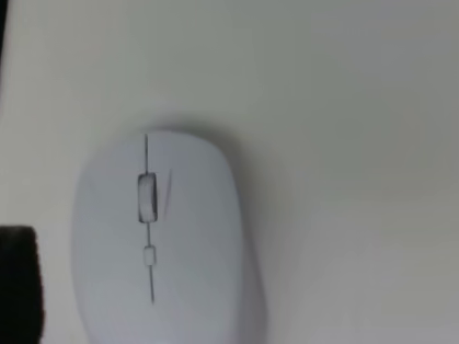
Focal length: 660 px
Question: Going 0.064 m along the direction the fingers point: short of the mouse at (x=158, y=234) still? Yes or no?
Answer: yes

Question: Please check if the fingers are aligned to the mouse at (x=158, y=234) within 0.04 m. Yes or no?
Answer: no

